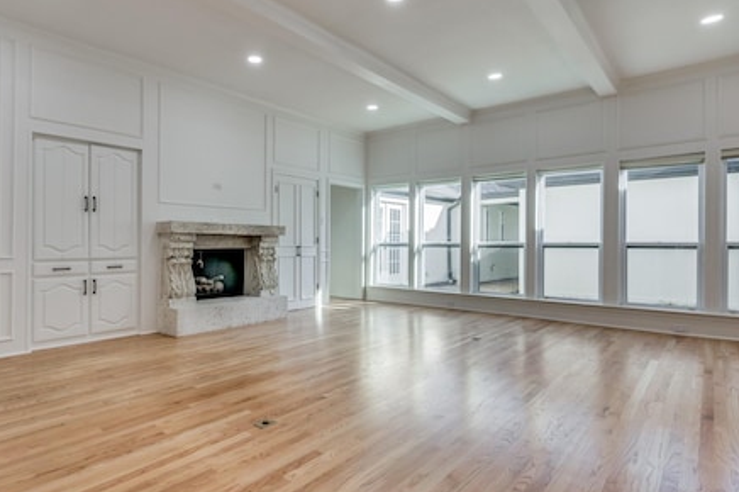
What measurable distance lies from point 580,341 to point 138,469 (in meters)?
4.82

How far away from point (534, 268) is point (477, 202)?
4.52 feet

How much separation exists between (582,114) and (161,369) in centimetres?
630

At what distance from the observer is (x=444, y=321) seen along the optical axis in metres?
6.56

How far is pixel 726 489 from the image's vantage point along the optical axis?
7.40 feet

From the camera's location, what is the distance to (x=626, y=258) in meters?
6.53

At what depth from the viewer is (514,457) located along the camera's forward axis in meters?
2.44

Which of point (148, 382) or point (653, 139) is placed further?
point (653, 139)

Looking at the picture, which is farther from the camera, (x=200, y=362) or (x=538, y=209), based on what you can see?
(x=538, y=209)

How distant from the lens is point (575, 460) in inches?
96.2

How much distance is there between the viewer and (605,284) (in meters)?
6.56

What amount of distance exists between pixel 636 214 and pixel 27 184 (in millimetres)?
7228

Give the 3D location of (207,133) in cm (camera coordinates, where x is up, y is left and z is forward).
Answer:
(151, 219, 585)

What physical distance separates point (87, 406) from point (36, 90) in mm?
3262

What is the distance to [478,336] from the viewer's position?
18.1 feet

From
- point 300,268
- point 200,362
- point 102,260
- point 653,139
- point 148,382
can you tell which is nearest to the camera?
point 148,382

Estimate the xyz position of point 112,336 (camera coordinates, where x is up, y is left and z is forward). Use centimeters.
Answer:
(-103, 291, 476)

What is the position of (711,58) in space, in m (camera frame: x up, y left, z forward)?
(2.15, -3.84, 5.85)

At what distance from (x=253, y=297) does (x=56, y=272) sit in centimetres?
252

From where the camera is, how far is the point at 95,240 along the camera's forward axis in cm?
462

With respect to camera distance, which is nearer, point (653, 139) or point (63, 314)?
point (63, 314)

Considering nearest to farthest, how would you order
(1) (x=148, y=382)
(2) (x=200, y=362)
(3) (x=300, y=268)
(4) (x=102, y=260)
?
(1) (x=148, y=382), (2) (x=200, y=362), (4) (x=102, y=260), (3) (x=300, y=268)

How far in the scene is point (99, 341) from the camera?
15.0 ft
